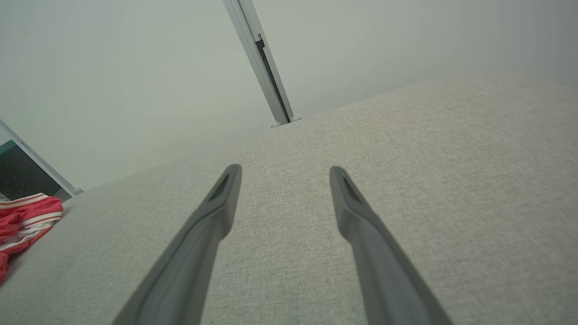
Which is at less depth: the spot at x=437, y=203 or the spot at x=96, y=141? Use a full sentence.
For the spot at x=437, y=203 versus the spot at x=96, y=141, closer to the camera is the spot at x=437, y=203.
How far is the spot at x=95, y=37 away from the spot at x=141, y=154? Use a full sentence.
A straight line from the spot at x=95, y=37 to the spot at x=141, y=154 would be 40.5 cm long.
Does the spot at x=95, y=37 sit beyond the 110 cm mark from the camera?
no
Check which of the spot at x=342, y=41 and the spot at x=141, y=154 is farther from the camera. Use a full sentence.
Of the spot at x=342, y=41 and the spot at x=141, y=154, the one with the larger depth is the spot at x=141, y=154.
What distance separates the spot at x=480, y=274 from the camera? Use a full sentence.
The spot at x=480, y=274 has a depth from the camera of 14.4 cm.
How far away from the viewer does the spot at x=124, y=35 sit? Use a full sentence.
The camera depth at the spot at x=124, y=35 is 60.4 cm.
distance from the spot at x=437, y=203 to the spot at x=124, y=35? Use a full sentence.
A straight line from the spot at x=437, y=203 to the spot at x=124, y=35 would be 81.8 cm long.
